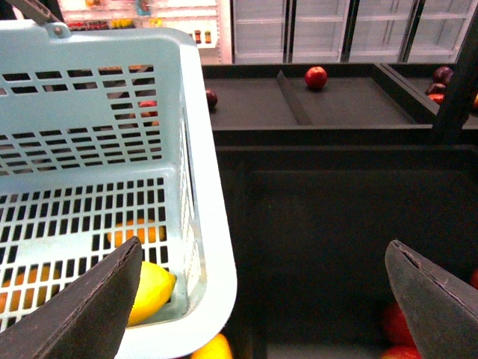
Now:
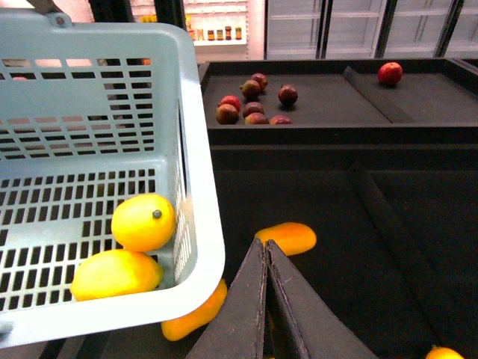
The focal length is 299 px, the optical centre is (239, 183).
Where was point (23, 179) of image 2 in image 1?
[32, 193]
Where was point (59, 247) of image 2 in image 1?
[69, 263]
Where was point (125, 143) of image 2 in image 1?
[132, 152]
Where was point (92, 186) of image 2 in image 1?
[100, 198]
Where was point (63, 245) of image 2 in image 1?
[72, 260]
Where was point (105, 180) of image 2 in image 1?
[114, 191]
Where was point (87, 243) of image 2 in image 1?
[96, 257]
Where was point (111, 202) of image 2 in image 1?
[120, 213]
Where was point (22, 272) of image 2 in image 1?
[32, 290]
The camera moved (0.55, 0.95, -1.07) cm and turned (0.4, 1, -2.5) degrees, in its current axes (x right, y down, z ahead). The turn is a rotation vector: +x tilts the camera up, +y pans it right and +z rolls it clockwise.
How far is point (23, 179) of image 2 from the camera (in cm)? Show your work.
Match in image 1: (32, 193)
Lens distortion: small
Corrected for the turn = (32, 193) rotated by (-0.4, -1, 2.5) degrees = (24, 186)
Disparity in y = 186 - 179 = 7 px, too small to triangulate
Estimated depth ≈ 38.9 cm
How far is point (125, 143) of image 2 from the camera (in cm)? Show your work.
Match in image 1: (132, 152)
Lens distortion: small
Corrected for the turn = (132, 152) rotated by (-0.4, -1, 2.5) degrees = (128, 149)
Disparity in y = 149 - 143 = 6 px, too small to triangulate
Estimated depth ≈ 41.0 cm
